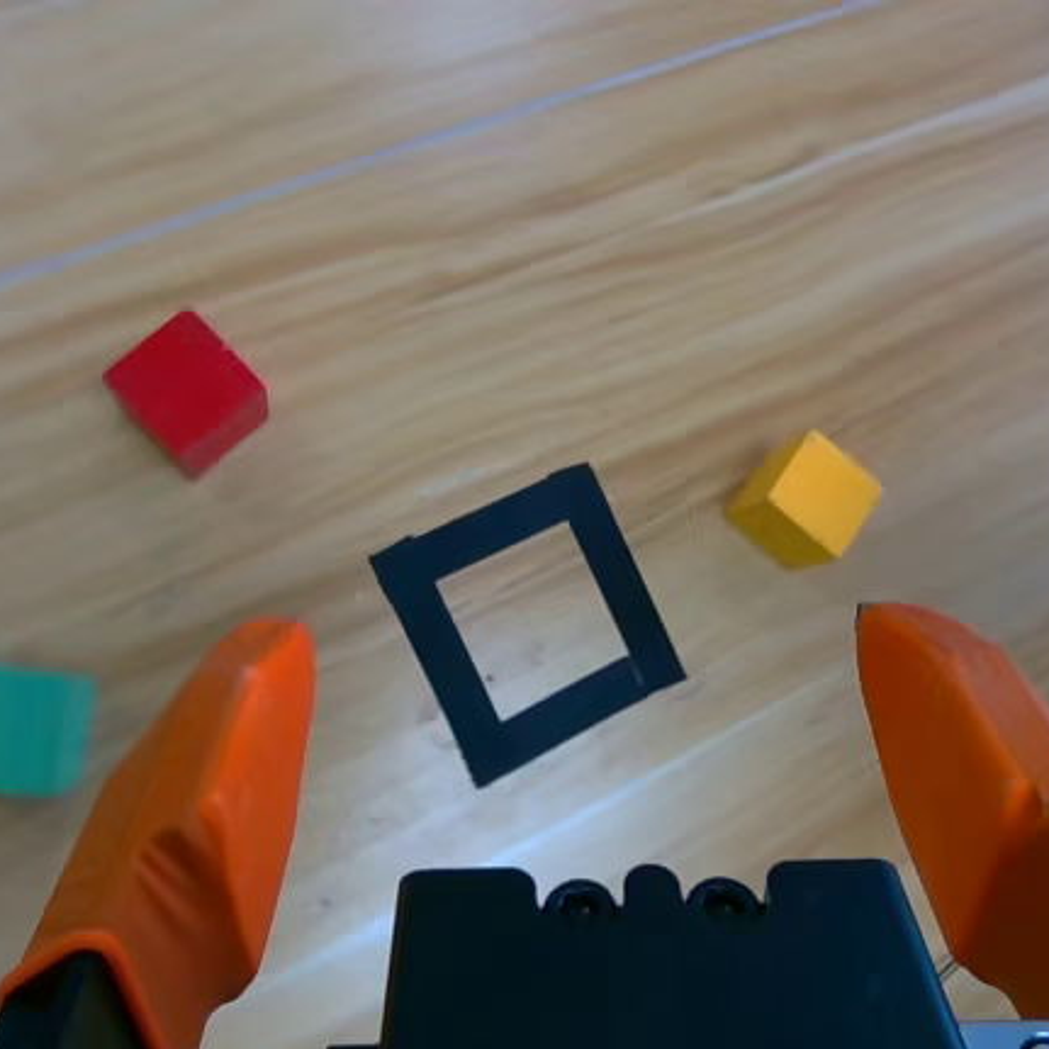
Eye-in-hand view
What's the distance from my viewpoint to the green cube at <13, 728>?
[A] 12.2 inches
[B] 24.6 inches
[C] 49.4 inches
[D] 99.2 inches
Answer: [A]
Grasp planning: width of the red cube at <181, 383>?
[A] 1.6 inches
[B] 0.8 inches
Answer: [A]
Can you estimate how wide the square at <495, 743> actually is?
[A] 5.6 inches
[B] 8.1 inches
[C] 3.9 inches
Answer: [C]
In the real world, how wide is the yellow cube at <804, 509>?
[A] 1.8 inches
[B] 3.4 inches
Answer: [A]
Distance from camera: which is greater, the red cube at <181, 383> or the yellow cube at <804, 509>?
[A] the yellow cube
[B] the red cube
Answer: [A]
